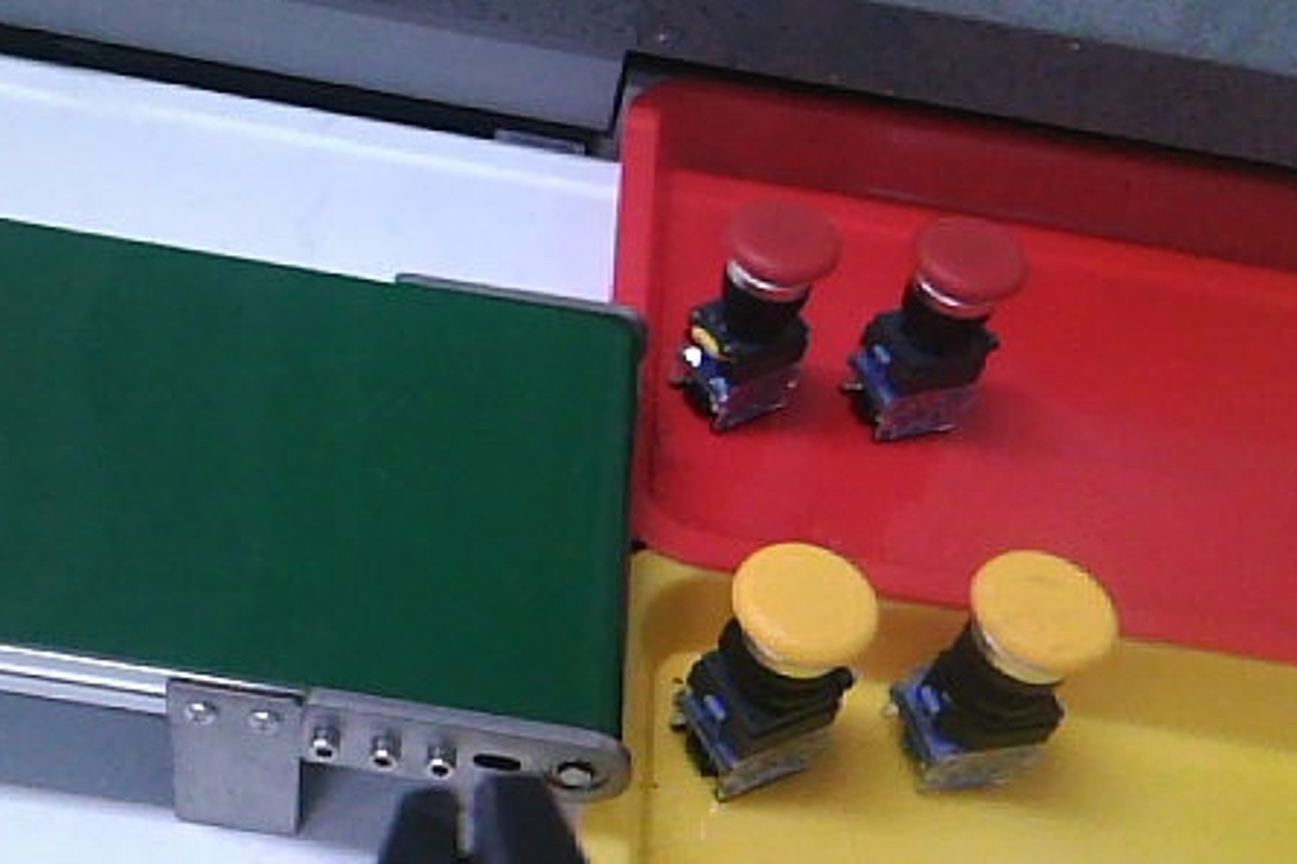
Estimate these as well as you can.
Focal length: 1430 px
The yellow button at (806, 609) has a width of 4 centimeters.
The depth of the red plastic tray at (1187, 423) is 53 centimeters.
The yellow button at (806, 609) lies at roughly 36 centimeters from the camera.
The vector from the yellow button at (806, 609) to the red plastic tray at (1187, 423) has a length of 25 centimeters.
